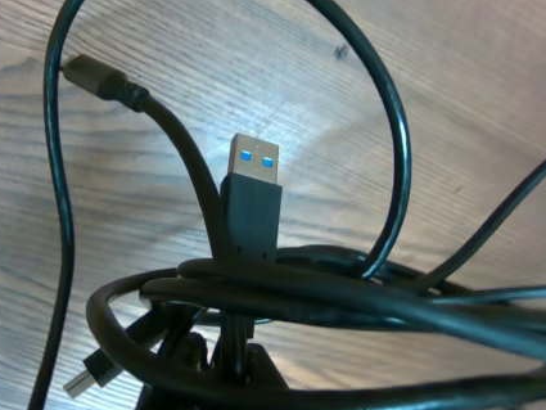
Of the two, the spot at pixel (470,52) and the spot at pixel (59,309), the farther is the spot at pixel (470,52).
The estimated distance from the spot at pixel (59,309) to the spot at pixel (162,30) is 7.2 inches.
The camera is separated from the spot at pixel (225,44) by 10.3 inches.
